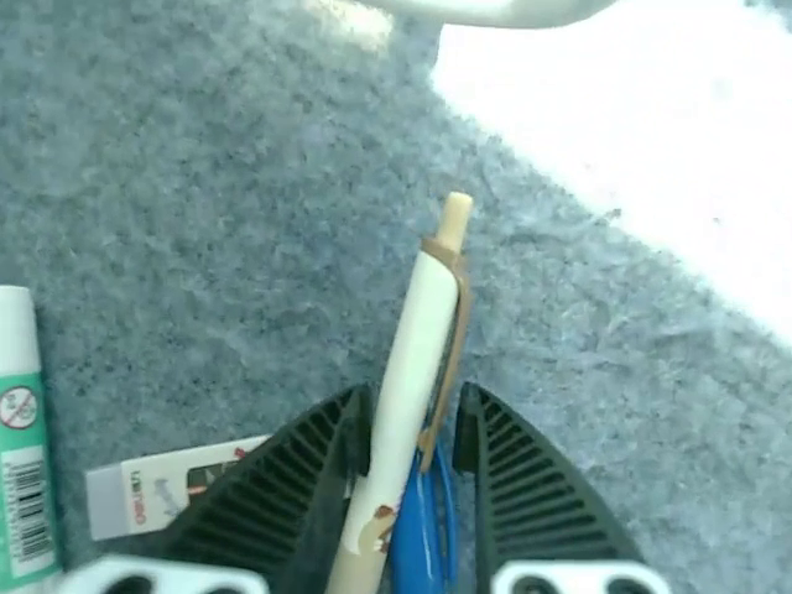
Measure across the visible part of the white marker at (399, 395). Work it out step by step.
True size ≈ 1.0 cm
Edge pixels: (381, 390), (428, 403)
Size in pixels = sqrt((428 - 381)^2 + (403 - 390)^2) = 49 px
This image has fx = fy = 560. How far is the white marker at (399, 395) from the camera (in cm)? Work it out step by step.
Depth = focal length * true size / size in pixels = 560 * 1.0 / 49 = 11.4 cm
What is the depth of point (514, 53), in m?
0.14
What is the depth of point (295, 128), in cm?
14.6
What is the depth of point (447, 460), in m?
0.13
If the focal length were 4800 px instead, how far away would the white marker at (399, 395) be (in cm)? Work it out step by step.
Depth = focal length * true size / size in pixels = 4800 * 1.0 / 49 = 98.0 cm
